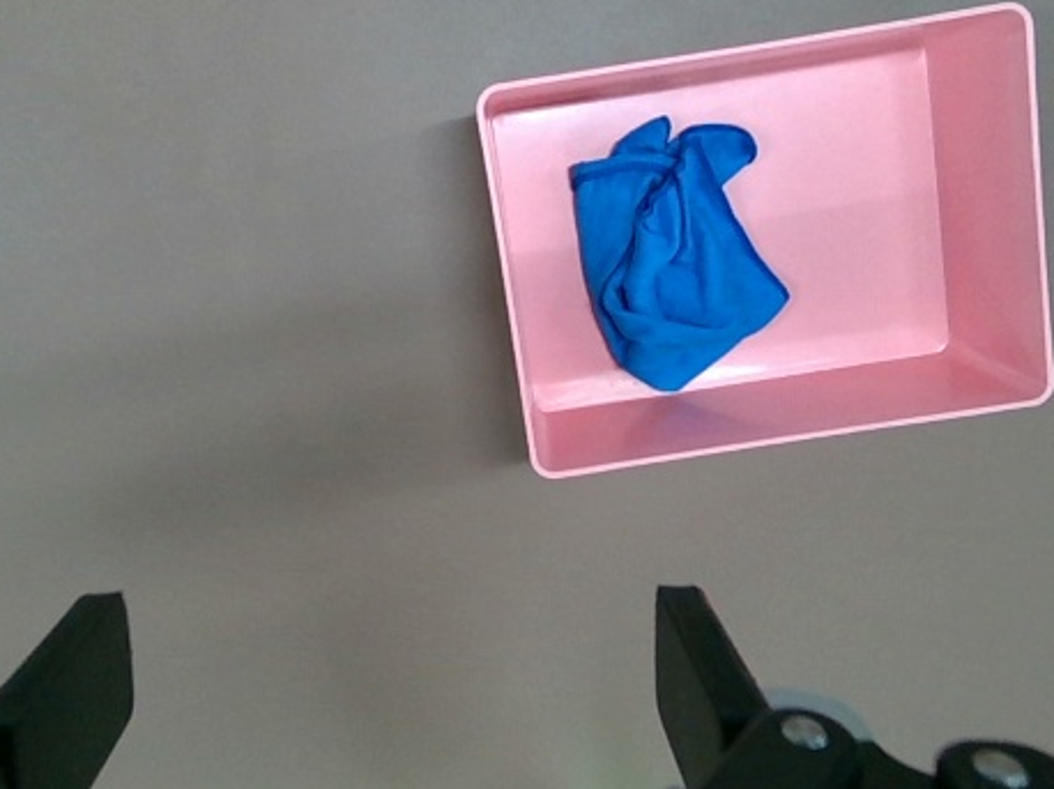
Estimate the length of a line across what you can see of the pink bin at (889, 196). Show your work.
True size ≈ 33.4 cm
Edges: (506, 283), (1040, 201)
Size in the image = √((1040 - 506)² + (283 - 201)²) = 540 px
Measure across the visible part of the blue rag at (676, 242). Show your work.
True size ≈ 17.4 cm
Edges: (650, 122), (704, 369)
Size in the image = √((704 - 650)² + (369 - 122)²) = 253 px
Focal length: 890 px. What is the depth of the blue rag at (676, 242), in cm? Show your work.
Depth = focal length · true size / size in the image = 890 · 17.4 / 253 = 61.2 cm
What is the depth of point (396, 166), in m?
0.621
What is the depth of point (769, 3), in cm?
59.9
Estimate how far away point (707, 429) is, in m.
0.572
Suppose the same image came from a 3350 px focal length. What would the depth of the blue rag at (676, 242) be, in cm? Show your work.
Depth = focal length · true size / size in the image = 3350 · 17.4 / 253 = 230.4 cm
